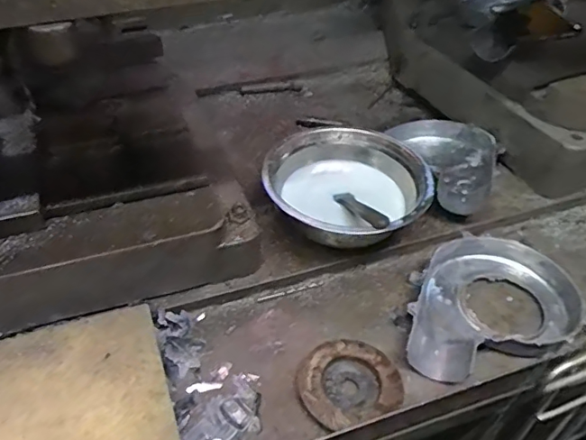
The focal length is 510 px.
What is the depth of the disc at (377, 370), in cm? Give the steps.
Endpoints: (300, 402), (396, 367)
Physical size ~ 9.6 cm
Apparent size = sqrt((396 - 300)**2 + (402 - 367)**2) = 102 px
Distance from the camera = focal length * physical size / apparent size = 510 * 9.6 / 102 = 48.0 cm
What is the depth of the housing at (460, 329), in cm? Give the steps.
Endpoints: (407, 308), (585, 308)
Physical size ~ 18.6 cm
Apparent size = 585 - 407 = 178 px
Distance from the camera = focal length * physical size / apparent size = 510 * 18.6 / 178 = 53.3 cm
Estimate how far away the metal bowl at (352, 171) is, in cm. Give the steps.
Endpoints: (263, 188), (434, 188)
Physical size ~ 20.6 cm
Apparent size = 434 - 263 = 171 px
Distance from the camera = focal length * physical size / apparent size = 510 * 20.6 / 171 = 61.4 cm
